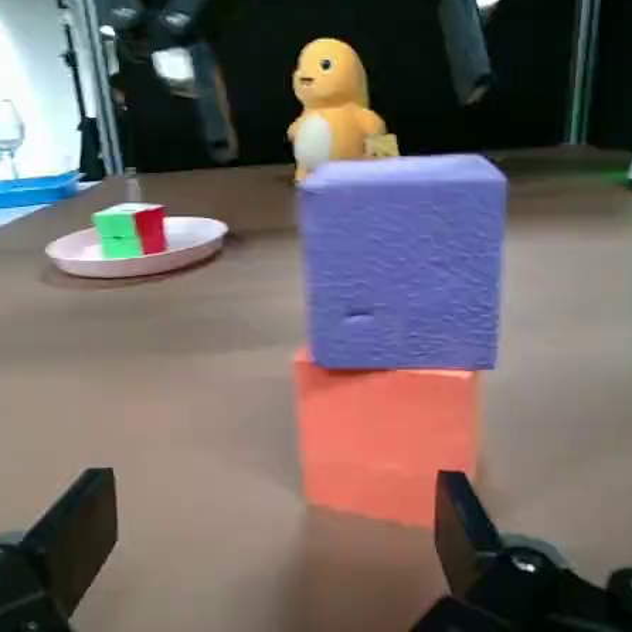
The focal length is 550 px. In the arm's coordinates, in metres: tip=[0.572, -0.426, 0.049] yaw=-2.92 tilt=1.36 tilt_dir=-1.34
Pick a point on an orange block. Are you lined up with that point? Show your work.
Orange block: at (386, 434)
Spot straight below the gripper: (294, 603)
Gap right in the image ≈ 0.033 m
Gap up in the image ≈ 0.035 m
Image right, in the arm's axes = (cos(yaw), sin(yaw)) = (cos(-2.92), sin(-2.92)) = (-0.976, -0.220)
Image up, in the arm's axes = (-sin(yaw), cos(yaw)) = (0.220, -0.976)
Move = gap right × image right + gap up × image up = 0.033 × (-0.976, -0.220) + 0.035 × (0.220, -0.976) = (-0.025, -0.041) m
Goal = tip + move = (0.572, -0.426) + (-0.025, -0.041) = (0.547, -0.467) m
Length of the move = √((-0.025)² + (-0.041)²) = 0.048 m
Lined up (within 0.02 m)? 0.048 ≥ 0.02, so no
